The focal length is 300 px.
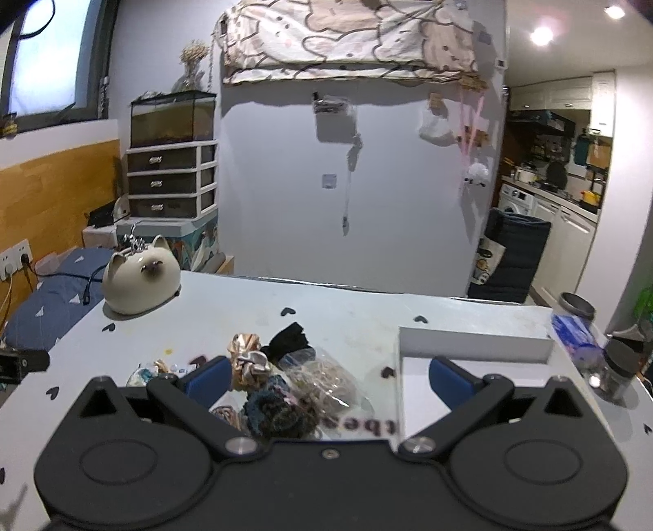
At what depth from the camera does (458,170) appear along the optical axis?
110.1 cm

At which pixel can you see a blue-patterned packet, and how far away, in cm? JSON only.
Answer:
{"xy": [576, 333], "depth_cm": 46.0}

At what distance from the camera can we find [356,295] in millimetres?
655

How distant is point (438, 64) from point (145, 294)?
1206mm

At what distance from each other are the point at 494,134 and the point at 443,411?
1135mm

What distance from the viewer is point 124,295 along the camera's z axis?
48.3 centimetres

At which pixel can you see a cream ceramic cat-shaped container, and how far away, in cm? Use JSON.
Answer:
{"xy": [141, 280], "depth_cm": 49.9}

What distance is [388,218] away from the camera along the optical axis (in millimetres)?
1230

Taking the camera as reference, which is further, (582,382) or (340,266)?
(340,266)

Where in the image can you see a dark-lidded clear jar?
(618,370)

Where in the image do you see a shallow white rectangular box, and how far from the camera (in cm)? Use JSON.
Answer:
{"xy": [474, 341], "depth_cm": 47.3}

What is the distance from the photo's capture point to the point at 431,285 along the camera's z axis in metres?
1.351

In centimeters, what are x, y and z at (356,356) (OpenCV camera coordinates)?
(3.8, 11.9, 48.5)

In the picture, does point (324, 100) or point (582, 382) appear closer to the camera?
point (582, 382)

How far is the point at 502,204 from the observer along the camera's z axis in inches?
112.53

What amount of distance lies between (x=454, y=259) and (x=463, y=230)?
0.467 feet

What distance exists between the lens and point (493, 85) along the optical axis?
2.972 ft

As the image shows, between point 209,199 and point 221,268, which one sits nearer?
point 209,199

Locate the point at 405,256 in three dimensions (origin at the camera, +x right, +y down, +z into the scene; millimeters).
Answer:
(319, -118, 1297)

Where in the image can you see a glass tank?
(174, 119)

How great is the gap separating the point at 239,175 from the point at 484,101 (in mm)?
1067

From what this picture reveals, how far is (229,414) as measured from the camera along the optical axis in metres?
0.332

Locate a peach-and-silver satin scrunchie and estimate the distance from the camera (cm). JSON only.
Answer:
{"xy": [247, 360], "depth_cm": 40.4}
